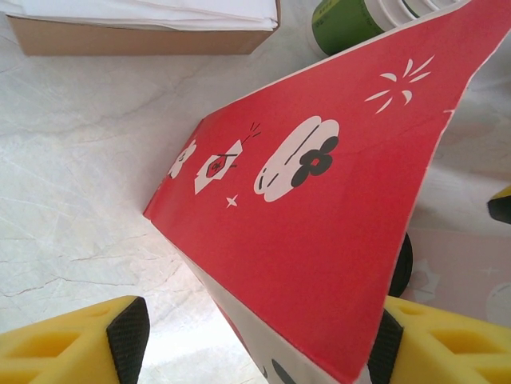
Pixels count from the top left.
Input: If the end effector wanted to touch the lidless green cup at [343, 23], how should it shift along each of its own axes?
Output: right 9.4 cm, up 8.8 cm, forward 29.1 cm
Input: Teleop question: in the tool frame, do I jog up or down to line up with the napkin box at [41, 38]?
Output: up
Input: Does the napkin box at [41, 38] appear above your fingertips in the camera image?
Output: yes
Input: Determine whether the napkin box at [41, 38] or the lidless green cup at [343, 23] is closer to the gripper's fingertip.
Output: the napkin box
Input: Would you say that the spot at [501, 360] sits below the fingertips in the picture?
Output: yes
